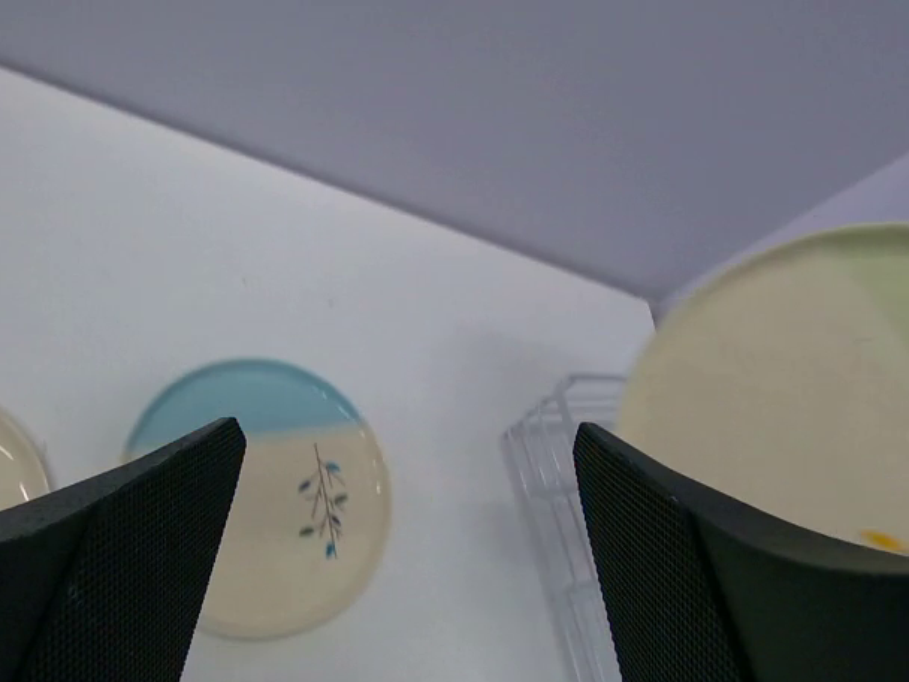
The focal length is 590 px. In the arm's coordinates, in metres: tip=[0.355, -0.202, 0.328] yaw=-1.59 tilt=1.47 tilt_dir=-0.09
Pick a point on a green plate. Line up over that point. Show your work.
Green plate: at (775, 376)
Spot straight below the gripper: (154, 608)
Offset right in the picture: about 0.189 m
Offset up in the picture: about 0.075 m
Picture right, in the arm's axes = (cos(yaw), sin(yaw)) = (cos(-1.59), sin(-1.59)) = (-0.019, -1.000)
Picture up, in the arm's axes = (-sin(yaw), cos(yaw)) = (1.000, -0.019)
Move = offset right * picture right + offset up * picture up = 0.189 * (-0.019, -1.000) + 0.075 * (1.000, -0.019) = (0.071, -0.190) m
Goal = tip + move = (0.355, -0.202) + (0.071, -0.190) = (0.426, -0.392) m
Length of the move = sqrt(0.071^2 + (-0.190)^2) = 0.203 m
Lined up before the move (within 0.02 m)? 0.203 >= 0.02, so no
